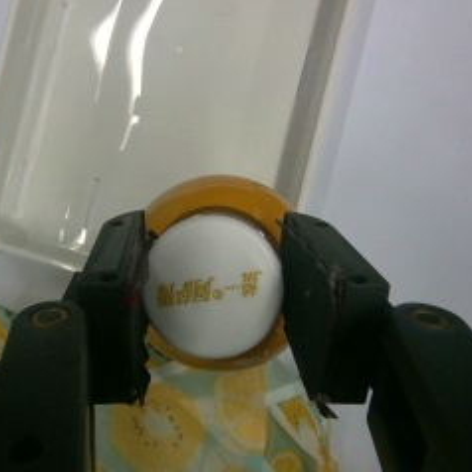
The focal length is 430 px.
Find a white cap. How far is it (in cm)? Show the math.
Pixel: (213, 286)
Opposite edges: (212, 215), (212, 357)
Size in pixels = 357 - 215 = 142 px
True size: about 3.2 cm
Distance from the camera = focal length * true size / size in pixels = 430 * 3.2 / 142 = 9.7 cm
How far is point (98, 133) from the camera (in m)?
0.298
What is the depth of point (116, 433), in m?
0.216
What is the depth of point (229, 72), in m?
0.286
